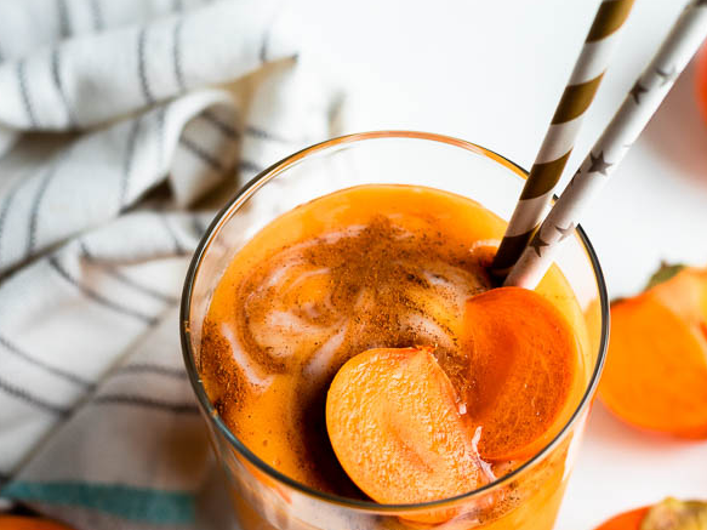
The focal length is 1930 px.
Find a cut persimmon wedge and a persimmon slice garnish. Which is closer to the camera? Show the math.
Cut persimmon wedge: pixel (694, 353), depth ≈ 48.5 cm
Persimmon slice garnish: pixel (517, 370), depth ≈ 40.9 cm
Comparison: 40.9 < 48.5
Answer: persimmon slice garnish
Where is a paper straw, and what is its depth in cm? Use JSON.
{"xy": [577, 95], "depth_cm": 36.9}
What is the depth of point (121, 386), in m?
0.503
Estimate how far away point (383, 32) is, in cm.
55.7
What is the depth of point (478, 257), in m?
0.430
